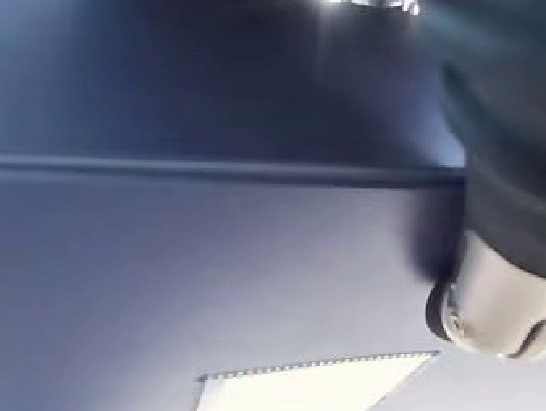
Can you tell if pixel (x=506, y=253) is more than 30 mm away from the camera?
Yes
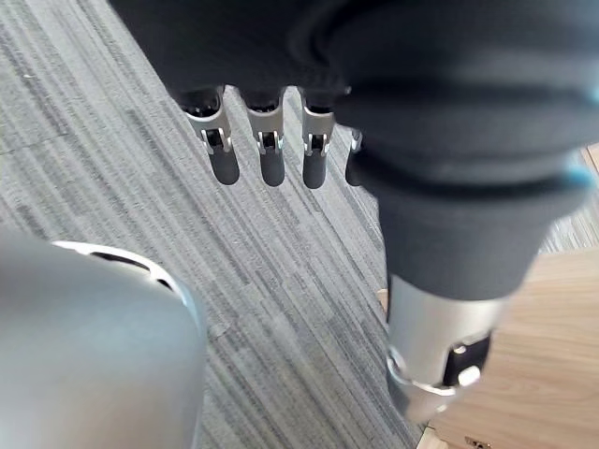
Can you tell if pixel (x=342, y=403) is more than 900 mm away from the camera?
No
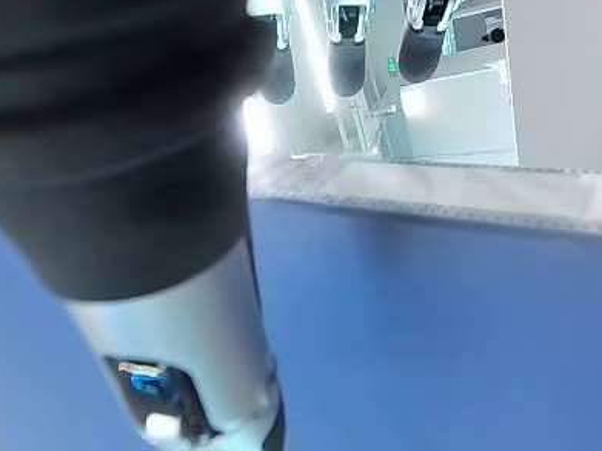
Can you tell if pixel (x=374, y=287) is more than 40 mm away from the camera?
Yes
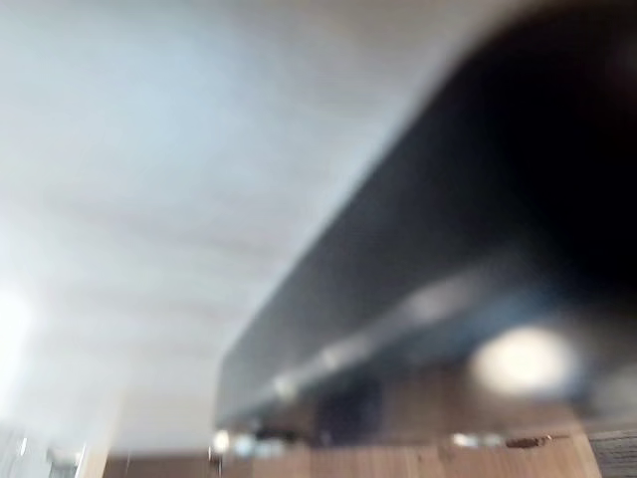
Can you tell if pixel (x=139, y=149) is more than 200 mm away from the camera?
No
